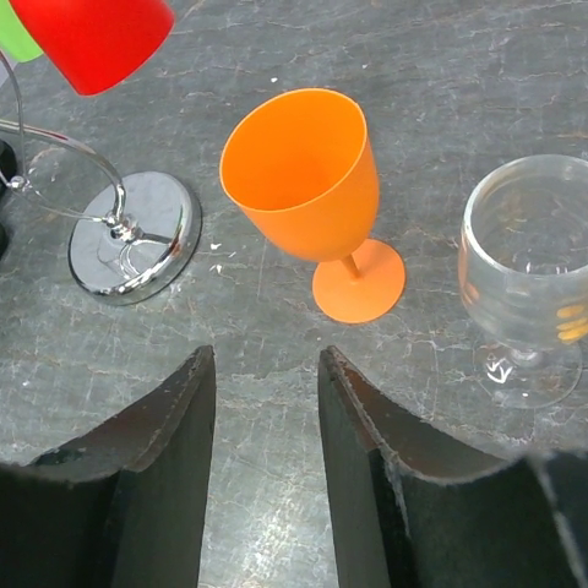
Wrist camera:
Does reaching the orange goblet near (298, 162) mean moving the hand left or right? Right!
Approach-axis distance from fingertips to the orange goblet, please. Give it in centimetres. About 19.5 cm, forward only.
